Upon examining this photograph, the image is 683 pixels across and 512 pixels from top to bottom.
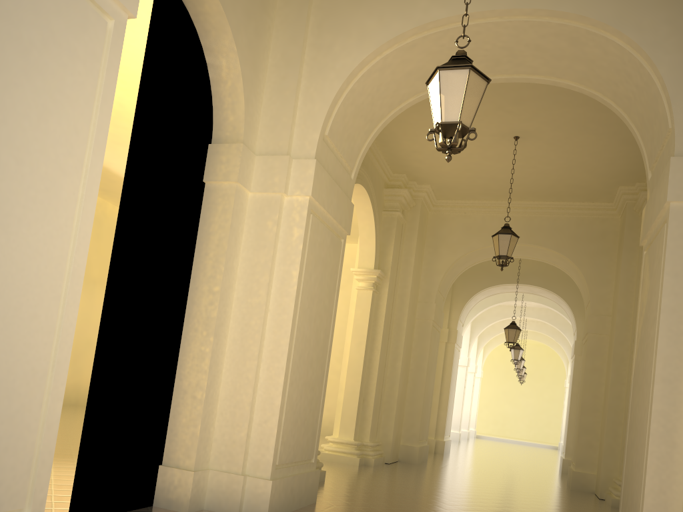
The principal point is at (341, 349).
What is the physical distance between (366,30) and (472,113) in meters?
2.86

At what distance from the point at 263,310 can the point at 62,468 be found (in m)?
3.64

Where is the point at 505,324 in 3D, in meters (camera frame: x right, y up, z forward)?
(8.71, 1.32, 30.96)

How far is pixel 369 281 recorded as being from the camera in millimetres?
12930

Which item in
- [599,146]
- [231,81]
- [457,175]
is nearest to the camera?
[231,81]

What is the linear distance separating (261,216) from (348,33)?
2303 millimetres

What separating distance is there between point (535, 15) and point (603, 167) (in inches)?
251

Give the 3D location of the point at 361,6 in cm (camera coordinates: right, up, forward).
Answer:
(22, 389, 662)

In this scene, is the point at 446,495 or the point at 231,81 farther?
the point at 446,495

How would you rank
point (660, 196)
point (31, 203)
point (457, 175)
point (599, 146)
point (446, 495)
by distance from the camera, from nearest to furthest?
1. point (31, 203)
2. point (660, 196)
3. point (446, 495)
4. point (599, 146)
5. point (457, 175)

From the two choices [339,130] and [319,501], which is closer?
[339,130]

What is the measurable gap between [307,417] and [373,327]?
247 inches

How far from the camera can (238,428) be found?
6.37 meters

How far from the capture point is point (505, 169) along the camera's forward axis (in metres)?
12.3

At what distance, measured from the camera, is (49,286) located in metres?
3.25

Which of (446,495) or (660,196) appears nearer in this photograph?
(660,196)

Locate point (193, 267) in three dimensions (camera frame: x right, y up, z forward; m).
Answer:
(-1.63, 0.90, 6.43)

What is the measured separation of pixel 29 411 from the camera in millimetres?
3200

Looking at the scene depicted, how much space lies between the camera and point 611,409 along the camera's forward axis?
478 inches

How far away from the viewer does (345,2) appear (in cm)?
669

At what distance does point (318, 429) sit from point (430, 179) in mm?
8013

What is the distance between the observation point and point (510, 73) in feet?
23.7

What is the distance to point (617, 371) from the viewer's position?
1221 centimetres
